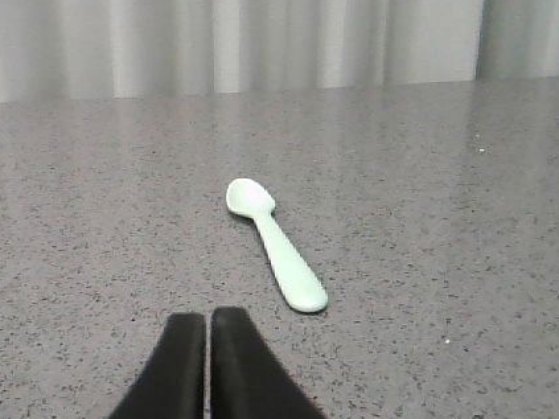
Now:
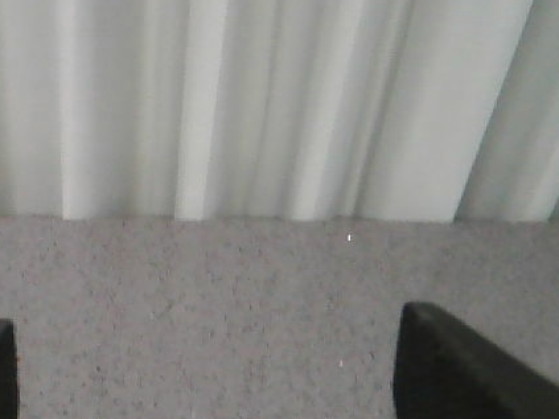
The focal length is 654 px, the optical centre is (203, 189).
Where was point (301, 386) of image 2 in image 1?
[338, 152]
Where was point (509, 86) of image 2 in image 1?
out of view
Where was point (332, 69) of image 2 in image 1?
out of view
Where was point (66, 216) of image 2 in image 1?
[117, 95]
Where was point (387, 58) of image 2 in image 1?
out of view
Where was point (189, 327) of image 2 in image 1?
[232, 132]
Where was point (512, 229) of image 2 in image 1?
[531, 80]
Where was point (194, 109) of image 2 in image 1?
out of view
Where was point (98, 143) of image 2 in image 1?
[142, 20]
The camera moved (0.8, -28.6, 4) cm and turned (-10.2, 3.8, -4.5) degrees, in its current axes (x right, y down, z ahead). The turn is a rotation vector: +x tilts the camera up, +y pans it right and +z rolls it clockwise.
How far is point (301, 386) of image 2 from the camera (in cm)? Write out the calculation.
In image 1: (338, 152)
Lens distortion: small
Corrected for the turn = (338, 152) rotated by (10.2, -3.8, 4.5) degrees = (303, 43)
Parallax in y = 43 - 386 = -343 px
Pixels from centre = 43 - 189 = -146 px
Depth = (focal length * move down - pixels from centre * move ahead) / parallax = (654 * (-28.6) - (-146) * 4) / (-343) = (-18704.4 - (-584)) / (-343) = -18120.4 / (-343) = 52.8 cm
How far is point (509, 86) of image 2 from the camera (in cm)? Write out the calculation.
In image 1: out of view, so can't triangulate
Depth by eye ≈ 69.0 cm
